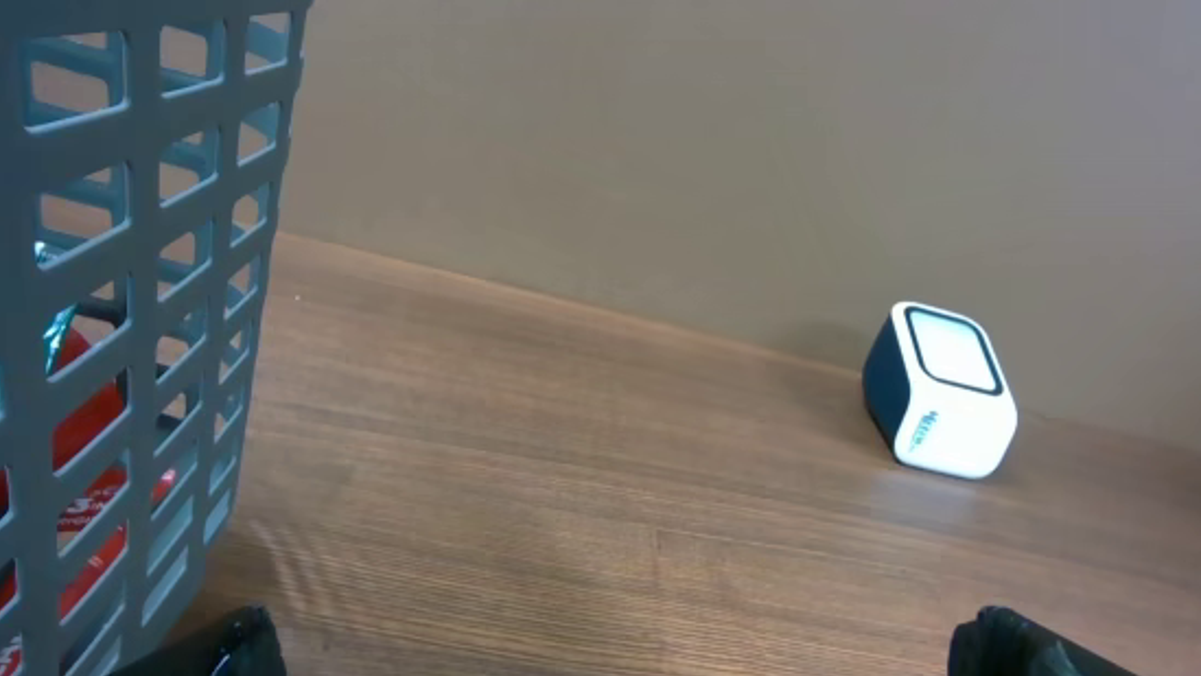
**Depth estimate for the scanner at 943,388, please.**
51.8 centimeters

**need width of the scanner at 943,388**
12.2 centimeters

